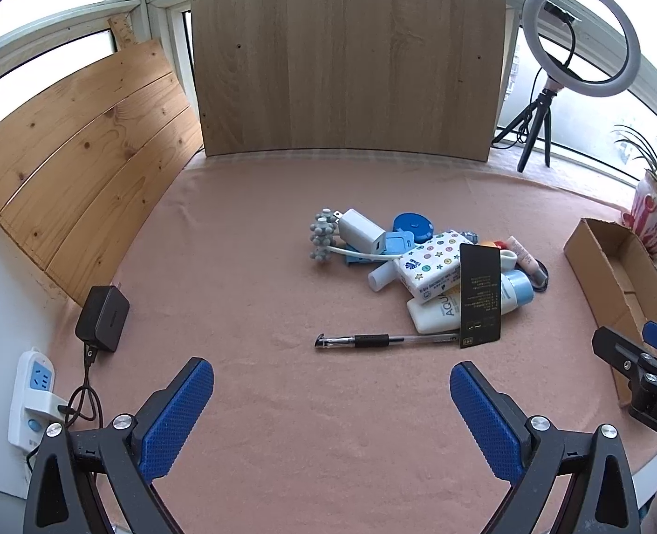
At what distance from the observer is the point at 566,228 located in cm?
35.4

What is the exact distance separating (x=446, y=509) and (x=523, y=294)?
0.22 metres

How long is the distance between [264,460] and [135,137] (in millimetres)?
466

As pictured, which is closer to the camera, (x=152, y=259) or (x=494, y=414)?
(x=494, y=414)

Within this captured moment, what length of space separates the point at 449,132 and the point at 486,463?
502 millimetres

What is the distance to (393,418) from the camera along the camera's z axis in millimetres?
204

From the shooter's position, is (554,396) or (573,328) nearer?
(554,396)

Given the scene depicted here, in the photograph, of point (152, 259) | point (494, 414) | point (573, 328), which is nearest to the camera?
point (494, 414)

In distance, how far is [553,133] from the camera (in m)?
0.53

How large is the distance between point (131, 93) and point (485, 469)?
65.6 centimetres

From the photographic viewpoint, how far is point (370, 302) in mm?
277

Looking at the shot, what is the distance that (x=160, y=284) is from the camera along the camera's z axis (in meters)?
0.29

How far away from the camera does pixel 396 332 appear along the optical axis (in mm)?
254

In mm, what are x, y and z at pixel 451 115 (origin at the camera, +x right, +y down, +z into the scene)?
(217, -272, 426)

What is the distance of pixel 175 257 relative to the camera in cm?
32.0

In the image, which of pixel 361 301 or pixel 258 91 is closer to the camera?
pixel 361 301

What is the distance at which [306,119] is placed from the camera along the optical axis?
1.480ft

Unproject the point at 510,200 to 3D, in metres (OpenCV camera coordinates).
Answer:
(0.299, -0.112, 0.394)

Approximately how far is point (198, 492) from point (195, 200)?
1.253 feet

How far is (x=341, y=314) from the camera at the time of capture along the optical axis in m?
0.27

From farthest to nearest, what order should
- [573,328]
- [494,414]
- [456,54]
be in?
1. [456,54]
2. [573,328]
3. [494,414]

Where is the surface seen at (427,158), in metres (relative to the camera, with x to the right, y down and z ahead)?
(0.177, -0.196, 0.468)

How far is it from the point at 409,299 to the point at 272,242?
0.17 m
